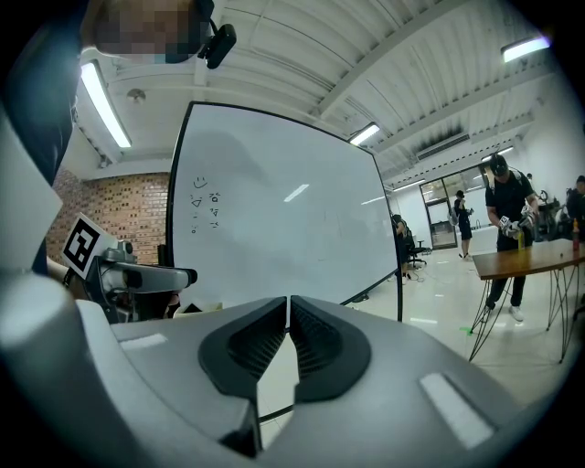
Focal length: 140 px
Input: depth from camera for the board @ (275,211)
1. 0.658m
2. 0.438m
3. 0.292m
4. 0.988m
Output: 2
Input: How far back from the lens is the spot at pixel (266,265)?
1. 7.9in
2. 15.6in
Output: 2
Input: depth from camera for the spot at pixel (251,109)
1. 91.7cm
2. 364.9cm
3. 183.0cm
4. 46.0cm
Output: 4
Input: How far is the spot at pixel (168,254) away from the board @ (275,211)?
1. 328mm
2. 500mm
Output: 1
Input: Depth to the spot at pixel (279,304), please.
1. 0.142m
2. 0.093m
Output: 2
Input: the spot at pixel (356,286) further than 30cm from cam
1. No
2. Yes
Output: 2
